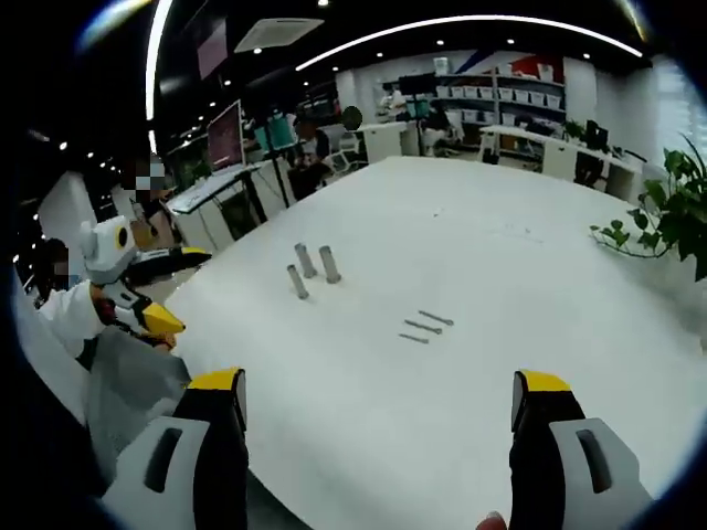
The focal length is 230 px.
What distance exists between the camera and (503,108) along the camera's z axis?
342.2 cm

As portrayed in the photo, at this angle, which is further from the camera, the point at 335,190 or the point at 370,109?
the point at 370,109

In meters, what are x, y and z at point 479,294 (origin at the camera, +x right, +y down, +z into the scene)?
(0.168, 0.036, 0.322)

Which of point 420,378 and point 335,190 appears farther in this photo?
point 335,190

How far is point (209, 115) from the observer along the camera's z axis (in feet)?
10.398

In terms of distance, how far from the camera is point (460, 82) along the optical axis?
3.633 metres

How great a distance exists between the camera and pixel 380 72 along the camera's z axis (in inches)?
161.12

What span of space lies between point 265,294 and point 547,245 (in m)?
0.568

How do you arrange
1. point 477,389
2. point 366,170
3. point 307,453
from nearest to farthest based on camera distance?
1. point 307,453
2. point 477,389
3. point 366,170

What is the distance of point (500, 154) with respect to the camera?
12.825 ft

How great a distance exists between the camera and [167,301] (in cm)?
44.0

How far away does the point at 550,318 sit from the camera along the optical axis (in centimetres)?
25.6

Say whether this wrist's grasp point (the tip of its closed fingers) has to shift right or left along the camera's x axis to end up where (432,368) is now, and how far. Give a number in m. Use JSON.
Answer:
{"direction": "right", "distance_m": 0.071}

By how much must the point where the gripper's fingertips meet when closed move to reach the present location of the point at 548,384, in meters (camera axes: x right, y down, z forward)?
(0.077, -0.010, -0.054)

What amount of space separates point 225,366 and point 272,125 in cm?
194.3

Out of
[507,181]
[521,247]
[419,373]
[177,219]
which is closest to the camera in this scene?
[419,373]

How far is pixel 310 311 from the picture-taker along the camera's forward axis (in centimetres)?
35.1

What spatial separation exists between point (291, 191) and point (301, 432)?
2.307 metres

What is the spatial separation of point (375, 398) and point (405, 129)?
4136 millimetres

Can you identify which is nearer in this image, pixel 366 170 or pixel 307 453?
pixel 307 453

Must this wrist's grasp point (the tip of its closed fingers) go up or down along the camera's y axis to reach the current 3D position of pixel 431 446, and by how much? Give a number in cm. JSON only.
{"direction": "down", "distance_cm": 11.2}

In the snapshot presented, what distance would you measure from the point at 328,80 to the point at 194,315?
5892mm

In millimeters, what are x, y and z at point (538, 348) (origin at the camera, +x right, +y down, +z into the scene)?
(218, 100, 229)

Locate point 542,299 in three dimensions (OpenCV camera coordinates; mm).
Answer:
(268, 46, 285)

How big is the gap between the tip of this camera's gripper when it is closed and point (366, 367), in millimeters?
150

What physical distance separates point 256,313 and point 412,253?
29.9 centimetres

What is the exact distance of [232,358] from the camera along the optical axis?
0.295 m
